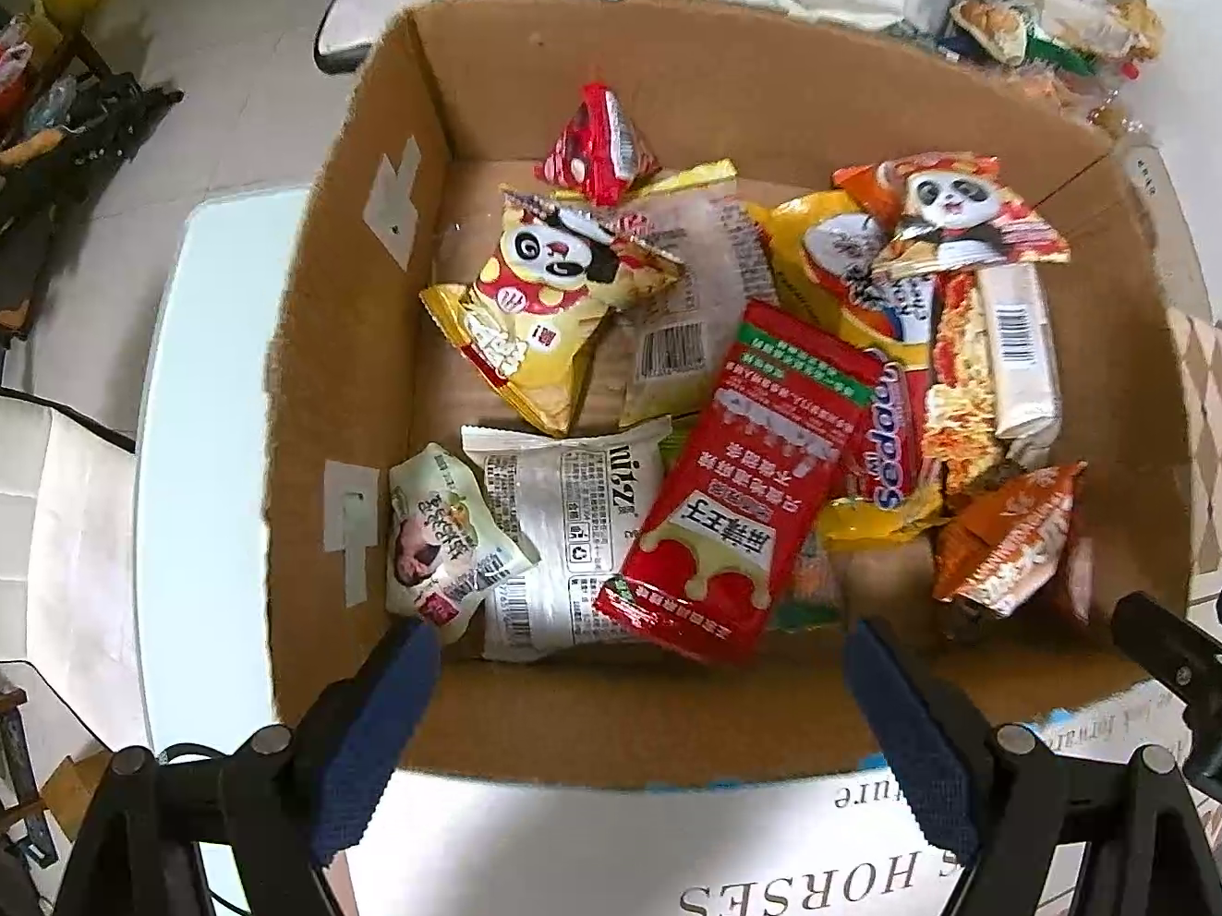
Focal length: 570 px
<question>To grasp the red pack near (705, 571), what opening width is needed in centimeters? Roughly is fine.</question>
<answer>5</answer>
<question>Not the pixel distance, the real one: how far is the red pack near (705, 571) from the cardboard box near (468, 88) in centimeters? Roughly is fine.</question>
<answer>22</answer>
